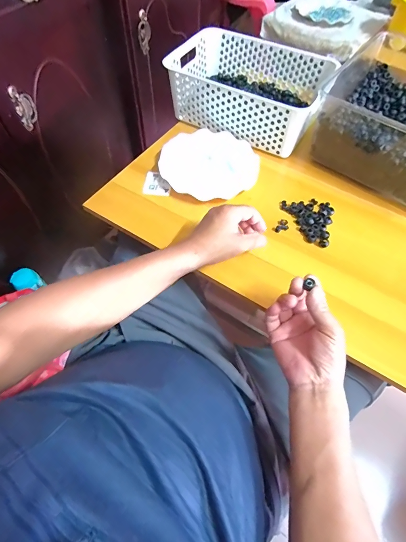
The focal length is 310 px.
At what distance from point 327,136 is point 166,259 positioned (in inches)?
15.09

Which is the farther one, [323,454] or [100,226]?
[100,226]

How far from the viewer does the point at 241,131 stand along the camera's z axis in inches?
24.40

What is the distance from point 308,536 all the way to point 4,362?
0.334 meters

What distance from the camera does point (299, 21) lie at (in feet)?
3.124

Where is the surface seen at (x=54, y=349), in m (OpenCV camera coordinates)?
(-0.171, 0.091, 0.359)

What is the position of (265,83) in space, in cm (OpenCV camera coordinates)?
(14.1, -42.2, 70.0)

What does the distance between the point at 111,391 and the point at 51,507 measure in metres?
0.111

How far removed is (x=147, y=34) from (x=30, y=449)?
906 millimetres

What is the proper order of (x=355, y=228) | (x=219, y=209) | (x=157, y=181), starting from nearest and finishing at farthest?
(x=219, y=209) → (x=355, y=228) → (x=157, y=181)

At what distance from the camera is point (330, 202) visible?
22.34 inches

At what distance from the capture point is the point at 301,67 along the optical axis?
0.653 metres

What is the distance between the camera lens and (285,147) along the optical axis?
60.9 cm

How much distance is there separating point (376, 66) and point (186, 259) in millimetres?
619

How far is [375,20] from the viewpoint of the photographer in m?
0.973

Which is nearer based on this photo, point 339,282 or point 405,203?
point 339,282

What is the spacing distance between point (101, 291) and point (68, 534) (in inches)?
9.25

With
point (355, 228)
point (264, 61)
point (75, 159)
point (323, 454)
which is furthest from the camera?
point (75, 159)

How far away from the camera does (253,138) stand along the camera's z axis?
24.33 inches

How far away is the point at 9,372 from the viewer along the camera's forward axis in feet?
1.019

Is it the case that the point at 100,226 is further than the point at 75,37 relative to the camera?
Yes

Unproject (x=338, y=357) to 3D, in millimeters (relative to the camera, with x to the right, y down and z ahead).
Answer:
(153, 98, 351)

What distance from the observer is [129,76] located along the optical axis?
823 mm
